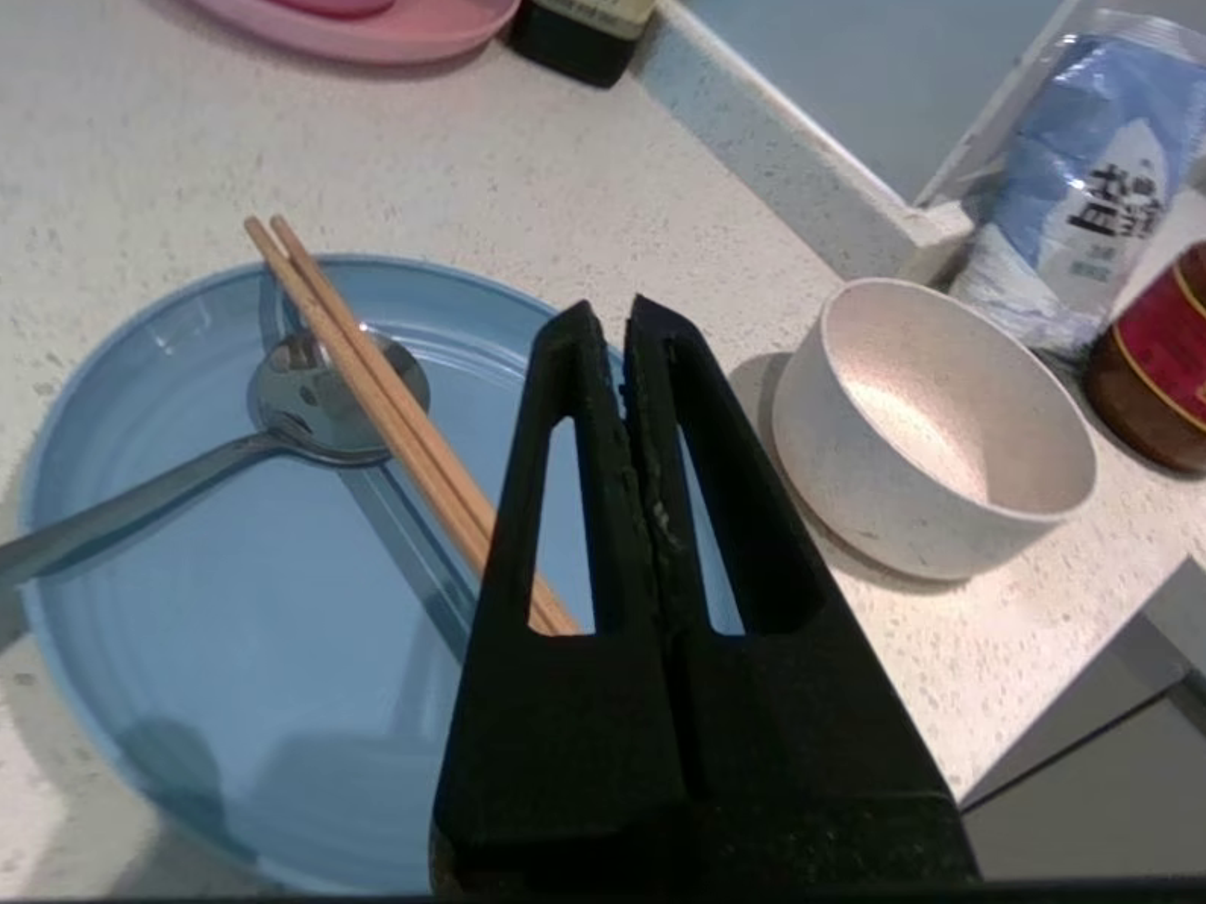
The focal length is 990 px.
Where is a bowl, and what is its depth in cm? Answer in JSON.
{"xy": [929, 428], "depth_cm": 40.3}
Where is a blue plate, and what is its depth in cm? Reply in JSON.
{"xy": [254, 633], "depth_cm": 24.4}
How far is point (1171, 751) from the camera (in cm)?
48.8
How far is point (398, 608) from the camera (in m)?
0.262
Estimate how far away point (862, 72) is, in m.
0.461
